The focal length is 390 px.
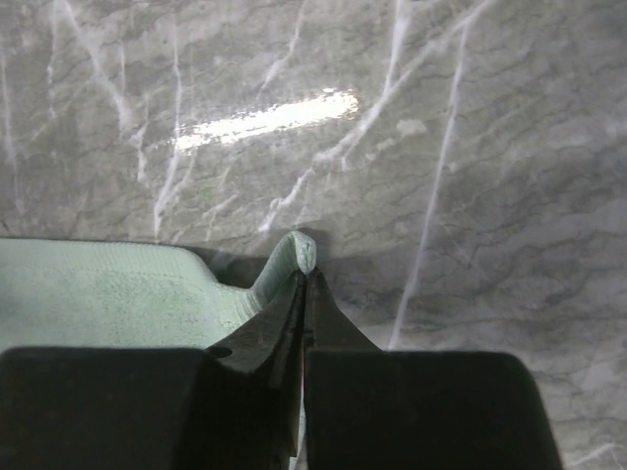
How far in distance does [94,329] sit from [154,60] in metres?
0.134

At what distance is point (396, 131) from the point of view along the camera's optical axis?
0.126 metres

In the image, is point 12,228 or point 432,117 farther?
point 12,228

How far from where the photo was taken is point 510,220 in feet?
0.408

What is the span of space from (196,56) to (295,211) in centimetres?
6.5

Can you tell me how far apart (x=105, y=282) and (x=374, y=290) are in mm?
126

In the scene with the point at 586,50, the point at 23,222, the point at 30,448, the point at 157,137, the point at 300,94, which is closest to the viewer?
the point at 30,448

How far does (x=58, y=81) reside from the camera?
0.522 feet

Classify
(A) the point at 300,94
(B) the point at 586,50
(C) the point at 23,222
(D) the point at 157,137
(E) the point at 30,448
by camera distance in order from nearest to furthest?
(E) the point at 30,448 < (B) the point at 586,50 < (A) the point at 300,94 < (D) the point at 157,137 < (C) the point at 23,222

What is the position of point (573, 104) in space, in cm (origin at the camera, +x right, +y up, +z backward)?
(7.5, 3.8, -11.0)

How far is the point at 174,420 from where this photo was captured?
0.101 ft

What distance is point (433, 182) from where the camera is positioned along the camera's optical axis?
0.128 meters

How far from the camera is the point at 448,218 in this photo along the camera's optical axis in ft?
0.426

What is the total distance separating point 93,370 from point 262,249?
0.399ft

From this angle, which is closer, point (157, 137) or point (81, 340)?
point (157, 137)

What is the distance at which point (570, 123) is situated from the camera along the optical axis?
0.111 meters

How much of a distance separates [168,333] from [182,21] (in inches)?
5.18

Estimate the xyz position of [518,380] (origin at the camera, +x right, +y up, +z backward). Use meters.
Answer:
(0.017, -0.012, -0.032)

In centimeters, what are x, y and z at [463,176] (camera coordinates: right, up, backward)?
(4.8, 1.9, -12.5)

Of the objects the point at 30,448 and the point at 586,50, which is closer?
the point at 30,448

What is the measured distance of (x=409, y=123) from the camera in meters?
0.124

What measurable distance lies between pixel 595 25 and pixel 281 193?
10.6 cm

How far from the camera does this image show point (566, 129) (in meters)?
0.112
